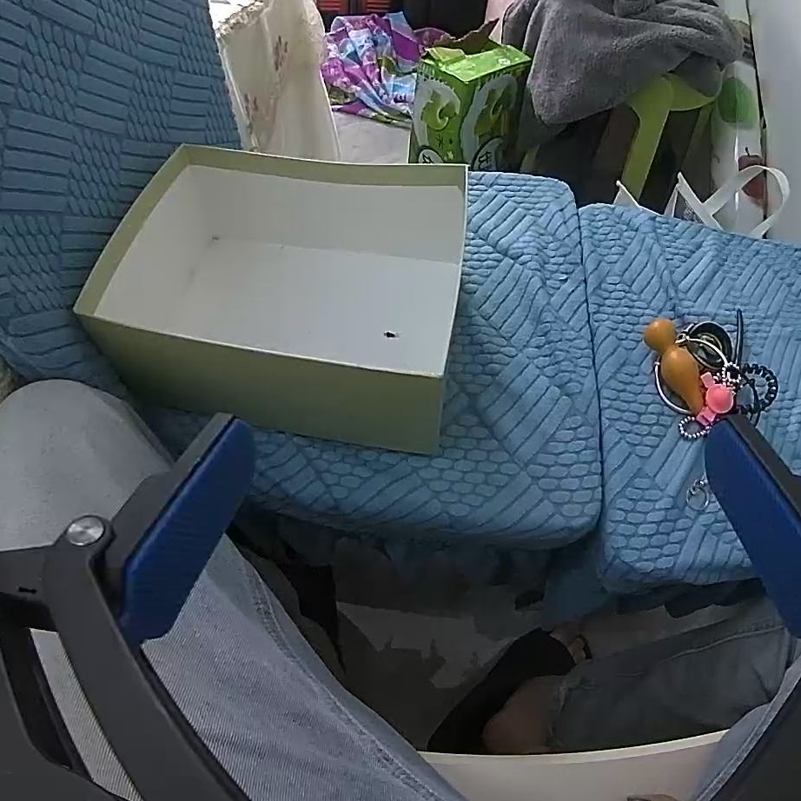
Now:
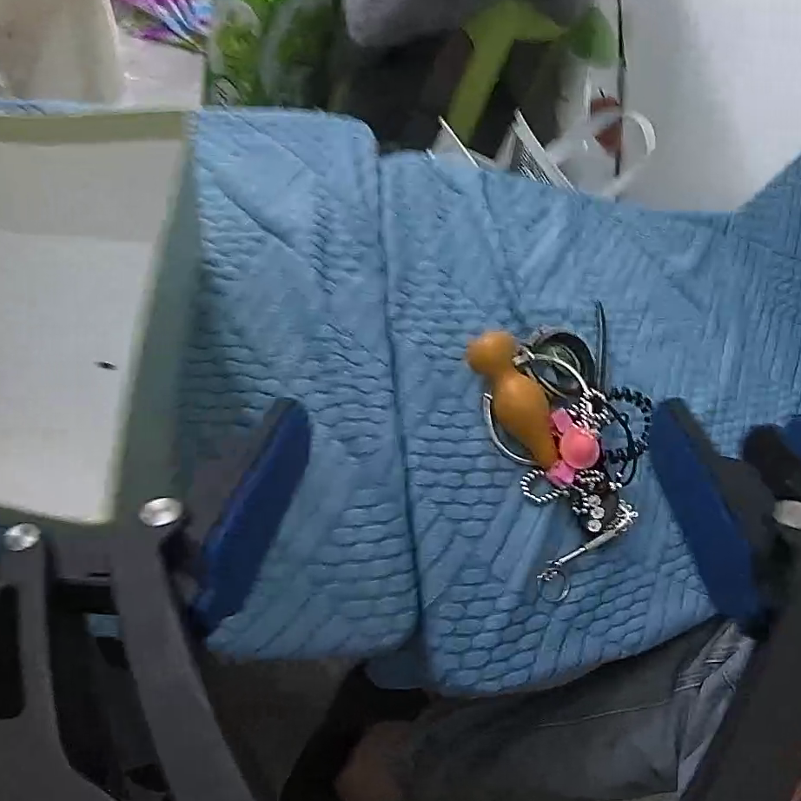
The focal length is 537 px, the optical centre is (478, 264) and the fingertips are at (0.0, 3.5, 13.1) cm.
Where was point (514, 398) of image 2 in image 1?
[675, 364]
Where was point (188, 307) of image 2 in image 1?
[458, 299]
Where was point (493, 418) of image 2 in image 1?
[660, 379]
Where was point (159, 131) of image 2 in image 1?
[445, 179]
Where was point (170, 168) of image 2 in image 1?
[458, 205]
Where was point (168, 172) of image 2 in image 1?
[456, 208]
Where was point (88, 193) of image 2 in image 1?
[380, 222]
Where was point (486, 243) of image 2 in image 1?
[657, 265]
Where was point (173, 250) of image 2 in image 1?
[459, 260]
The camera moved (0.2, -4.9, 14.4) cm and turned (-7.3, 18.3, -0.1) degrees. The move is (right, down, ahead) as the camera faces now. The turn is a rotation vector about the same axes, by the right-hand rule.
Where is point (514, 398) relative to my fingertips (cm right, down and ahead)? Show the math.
In image 1: (675, 364)
Lens distortion: small
Without the rotation = (675, 364) rotated by (7.3, -18.3, 0.1) degrees = (494, 290)
Parallax in y = 290 - 398 = -108 px
Pixels from centre = 290 - 264 = 26 px
Depth = (focal length × move down - pixels from centre × move ahead) / parallax = (537 × (-4.9) - 26 × 14.4) / (-108) = (-2631.3 - 374.4) / (-108) = -3005.7 / (-108) = 27.8 cm
Right of the camera ≈ 1.9 cm
Down from the camera ≈ 7.1 cm
Offset = (right, down, depth) - fingertips = (1.9, 7.1, 27.8) - (0.0, 3.5, 13.1) = (1.9, 3.6, 14.7) cm
Would the fingertips close on that exact spot? no
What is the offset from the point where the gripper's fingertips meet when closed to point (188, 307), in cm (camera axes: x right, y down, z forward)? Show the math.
In image 1: (458, 299)
Lens distortion: too large to triangulate
Depth by eye ≈ 24.4 cm
Right of the camera ≈ -14.8 cm
Down from the camera ≈ 2.2 cm
Offset = (right, down, depth) - fingertips = (-14.8, 2.2, 24.4) - (0.0, 3.5, 13.1) = (-14.8, -1.3, 11.3) cm
Would the fingertips close on that exact spot? no
